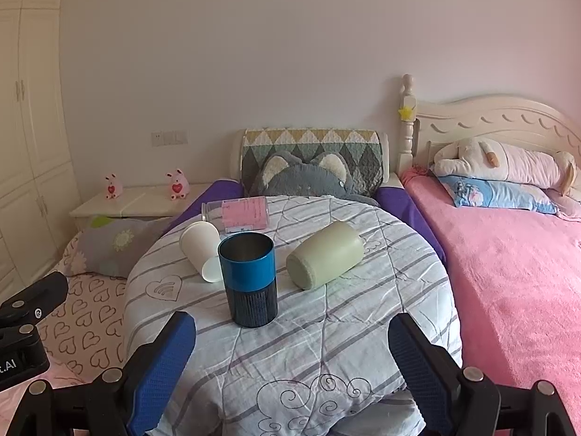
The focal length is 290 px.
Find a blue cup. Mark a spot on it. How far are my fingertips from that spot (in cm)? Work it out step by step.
Where the fingertips would meet: at (292, 321), depth ≈ 12.9 cm
Blue cup: at (248, 279), depth ≈ 32.3 cm
Ahead = object depth − fingertip depth = 32.3 − 12.9 = 19.4 cm
Right of the fingertips ≈ -4.9 cm
Down from the fingertips ≈ 0.6 cm
Distance = √(ahead² + right² + down²) = √(19.4² + (-4.9)² + 0.6²) = 20.0 cm
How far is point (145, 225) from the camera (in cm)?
126.4
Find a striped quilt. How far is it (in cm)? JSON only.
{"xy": [296, 351], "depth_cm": 32.7}
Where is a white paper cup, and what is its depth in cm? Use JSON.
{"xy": [201, 248], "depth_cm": 44.6}
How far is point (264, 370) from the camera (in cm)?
30.5
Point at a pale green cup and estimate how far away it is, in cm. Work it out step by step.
Position in the image: (325, 261)
Edges: (291, 279), (358, 233)
Size in the image = √((358 − 291)² + (279 − 233)²) = 81 px
True size ≈ 12.4 cm
Distance = focal length × true size ÷ size in the image = 290 × 12.4 ÷ 81 = 44.4 cm
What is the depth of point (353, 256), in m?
0.437
